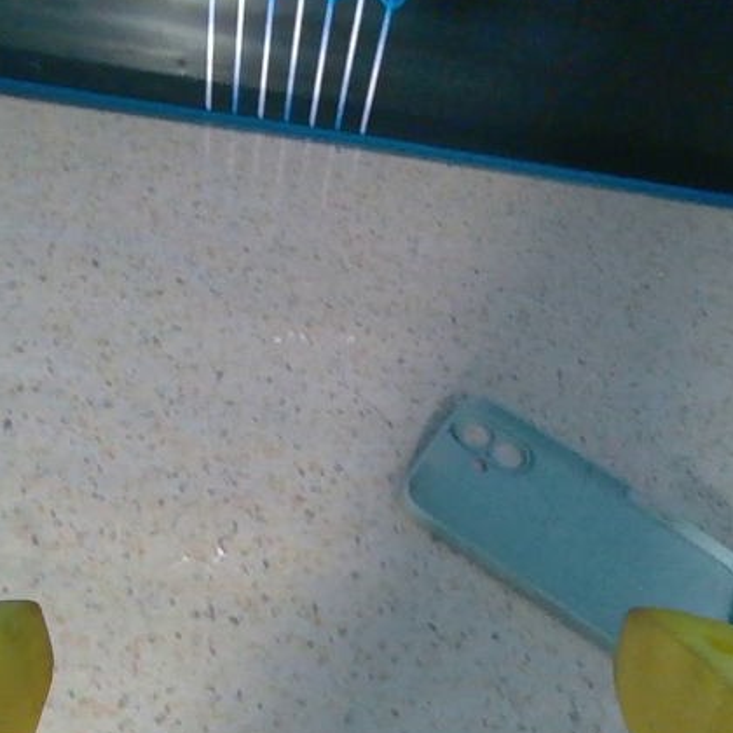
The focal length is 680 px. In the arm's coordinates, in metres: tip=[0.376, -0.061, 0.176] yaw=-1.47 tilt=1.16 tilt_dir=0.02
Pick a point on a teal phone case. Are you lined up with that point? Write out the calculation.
Teal phone case: pixel (552, 524)
Going straight down, the gripper lands: below the picture
Offset right in the picture ~ 0.128 m
Offset up in the picture ~ 0.114 m
Picture right, in the arm's axes = (cos(yaw), sin(yaw)) = (cos(-1.47), sin(-1.47)) = (0.101, -0.995)
Picture up, in the arm's axes = (-sin(yaw), cos(yaw)) = (0.995, 0.101)
Move = offset right * picture right + offset up * picture up = 0.128 * (0.101, -0.995) + 0.114 * (0.995, 0.101) = (0.126, -0.116) m
Goal = tip + move = (0.376, -0.061) + (0.126, -0.116) = (0.502, -0.177) m
Length of the move = sqrt(0.126**2 + (-0.116)**2) = 0.171 m
Lined up (within 0.02 m)? 0.171 >= 0.02, so no
